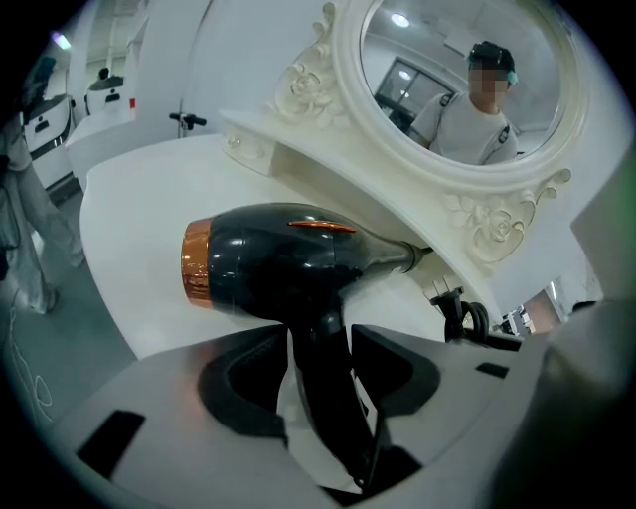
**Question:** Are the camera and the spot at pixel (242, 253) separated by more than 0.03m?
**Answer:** Yes

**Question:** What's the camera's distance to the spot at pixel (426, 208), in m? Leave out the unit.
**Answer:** 0.26

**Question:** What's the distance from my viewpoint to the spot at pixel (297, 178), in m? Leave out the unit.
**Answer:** 0.31

